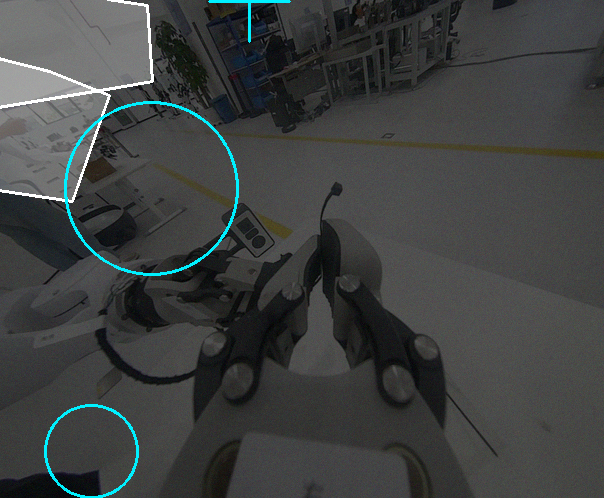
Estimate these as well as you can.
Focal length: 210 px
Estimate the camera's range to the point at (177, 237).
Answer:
2.08 meters
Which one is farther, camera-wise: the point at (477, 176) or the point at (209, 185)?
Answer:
the point at (209, 185)
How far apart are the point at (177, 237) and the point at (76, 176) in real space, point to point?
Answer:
1.58 meters
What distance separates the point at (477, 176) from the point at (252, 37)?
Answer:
4.74 meters
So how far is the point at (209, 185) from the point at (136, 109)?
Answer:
4.63 meters
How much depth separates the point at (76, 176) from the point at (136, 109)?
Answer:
2.82 meters
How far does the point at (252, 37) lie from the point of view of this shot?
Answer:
3.96 meters
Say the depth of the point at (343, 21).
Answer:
3.45 meters
